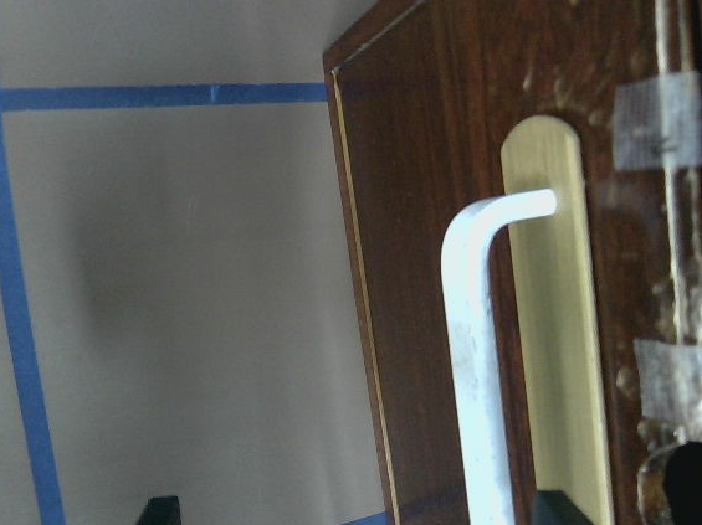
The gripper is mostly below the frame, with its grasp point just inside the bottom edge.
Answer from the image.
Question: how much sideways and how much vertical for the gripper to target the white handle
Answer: right by 0.031 m; up by 0.076 m

